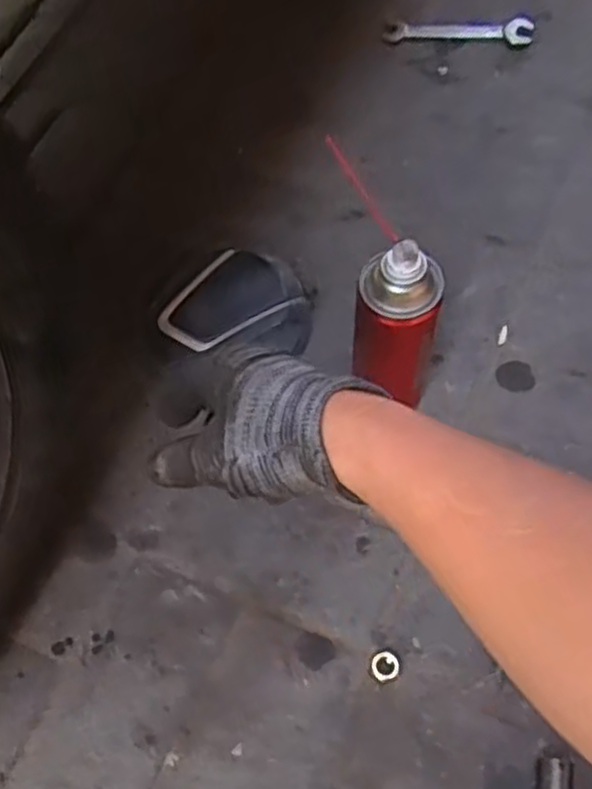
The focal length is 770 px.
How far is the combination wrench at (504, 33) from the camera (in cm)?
81.0
